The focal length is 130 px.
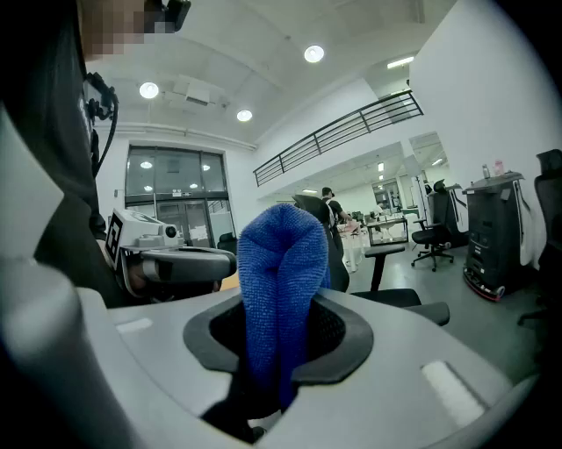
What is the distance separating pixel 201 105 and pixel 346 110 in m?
4.600

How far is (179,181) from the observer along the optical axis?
3824 millimetres

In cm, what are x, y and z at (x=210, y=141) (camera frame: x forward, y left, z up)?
(441.9, 273.5, 303.9)

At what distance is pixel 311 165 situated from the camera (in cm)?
392.5

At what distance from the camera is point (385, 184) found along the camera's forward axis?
221.08 inches

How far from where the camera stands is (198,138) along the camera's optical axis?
407.2cm

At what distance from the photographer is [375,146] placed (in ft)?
8.616

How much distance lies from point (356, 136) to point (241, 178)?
4.377 metres

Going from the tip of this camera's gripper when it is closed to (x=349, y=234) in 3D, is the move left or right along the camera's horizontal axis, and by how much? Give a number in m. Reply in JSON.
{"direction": "right", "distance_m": 1.172}

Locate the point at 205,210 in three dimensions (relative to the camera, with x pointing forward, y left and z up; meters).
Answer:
(4.337, 2.663, 0.322)

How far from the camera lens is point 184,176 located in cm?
397.4

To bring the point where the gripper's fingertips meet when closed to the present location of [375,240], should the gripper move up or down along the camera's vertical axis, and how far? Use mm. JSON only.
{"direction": "down", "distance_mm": 540}

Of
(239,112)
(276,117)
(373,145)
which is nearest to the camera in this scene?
(373,145)

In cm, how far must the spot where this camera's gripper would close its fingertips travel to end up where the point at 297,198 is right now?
51.7

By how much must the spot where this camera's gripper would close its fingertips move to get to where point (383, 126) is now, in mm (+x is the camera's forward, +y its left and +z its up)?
(2287, -2560, 2348)

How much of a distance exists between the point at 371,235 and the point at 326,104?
420.2cm

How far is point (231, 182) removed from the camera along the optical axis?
194.93 inches

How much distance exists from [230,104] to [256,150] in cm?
227.1

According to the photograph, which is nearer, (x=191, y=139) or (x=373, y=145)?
(x=373, y=145)

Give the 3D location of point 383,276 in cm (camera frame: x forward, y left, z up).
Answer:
(161.0, -154.8, -86.8)

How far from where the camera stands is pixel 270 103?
3814 millimetres

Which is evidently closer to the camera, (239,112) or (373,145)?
(373,145)

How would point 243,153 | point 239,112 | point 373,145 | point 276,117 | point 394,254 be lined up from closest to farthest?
point 394,254 → point 373,145 → point 239,112 → point 276,117 → point 243,153

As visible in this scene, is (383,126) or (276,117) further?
(276,117)

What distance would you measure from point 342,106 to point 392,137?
178.9 cm

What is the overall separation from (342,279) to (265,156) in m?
5.553

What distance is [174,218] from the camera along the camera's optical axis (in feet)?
11.667
